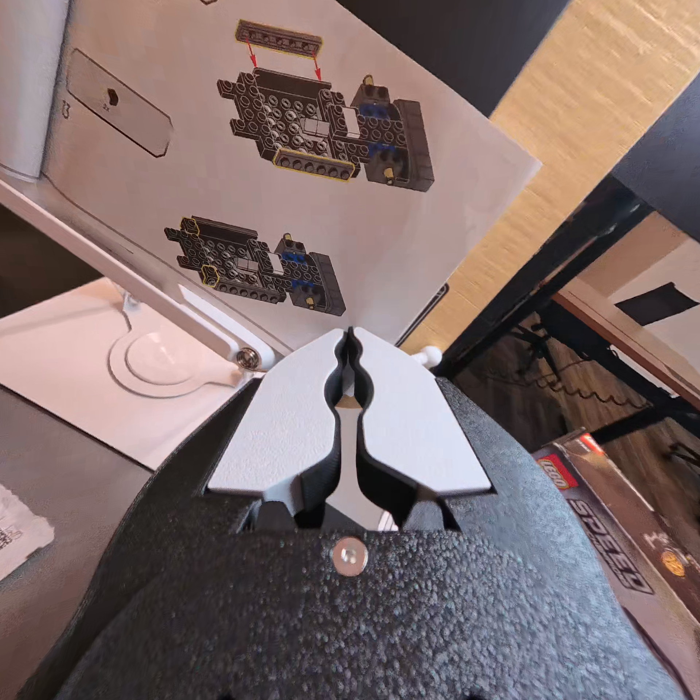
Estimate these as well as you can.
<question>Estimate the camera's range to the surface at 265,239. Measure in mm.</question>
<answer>approx. 126 mm</answer>
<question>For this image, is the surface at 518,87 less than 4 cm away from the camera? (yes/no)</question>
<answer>no</answer>
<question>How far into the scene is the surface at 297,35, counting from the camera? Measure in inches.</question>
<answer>approx. 3.9 in</answer>
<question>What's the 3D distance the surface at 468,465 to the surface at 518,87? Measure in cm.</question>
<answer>approx. 12.7 cm</answer>
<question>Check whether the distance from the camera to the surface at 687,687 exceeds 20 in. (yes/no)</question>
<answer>no</answer>
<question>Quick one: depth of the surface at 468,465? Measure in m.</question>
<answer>approx. 0.069 m</answer>
